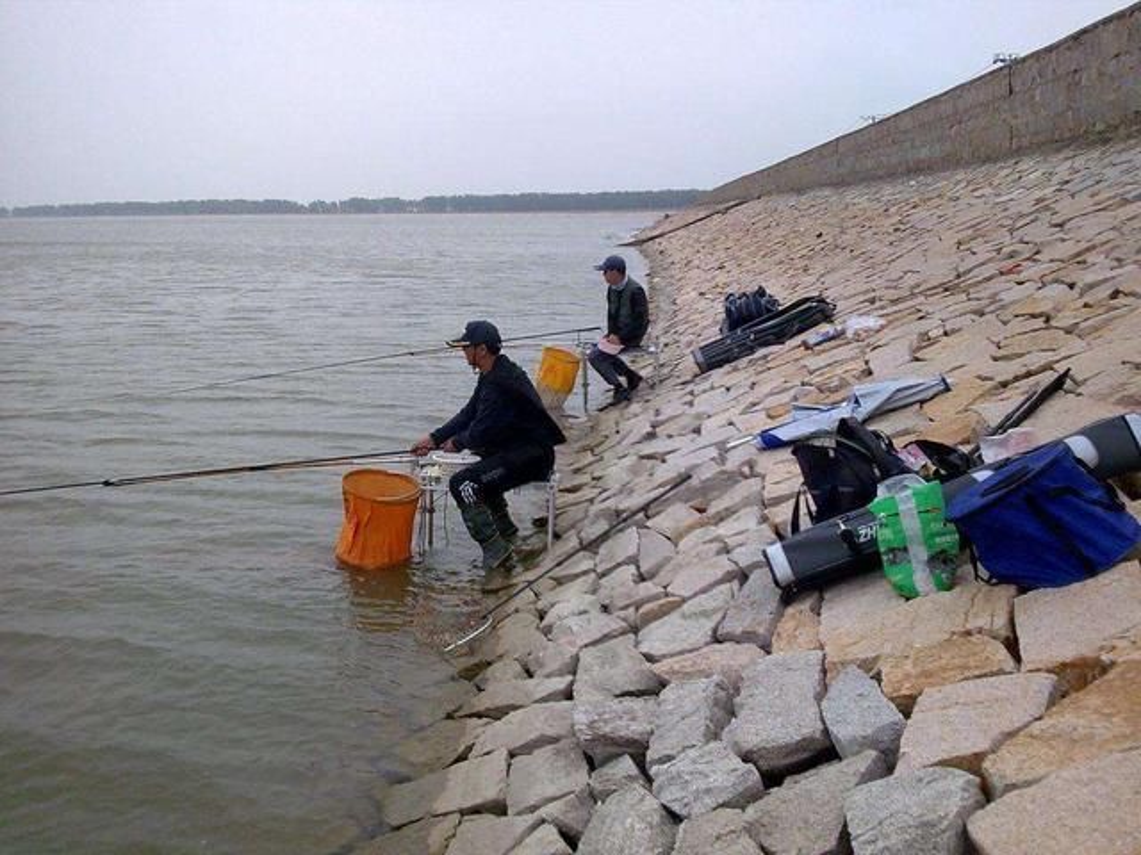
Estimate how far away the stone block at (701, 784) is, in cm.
296.1
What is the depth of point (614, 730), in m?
3.557
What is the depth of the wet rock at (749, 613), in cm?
398.2
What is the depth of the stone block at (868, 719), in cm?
287.9
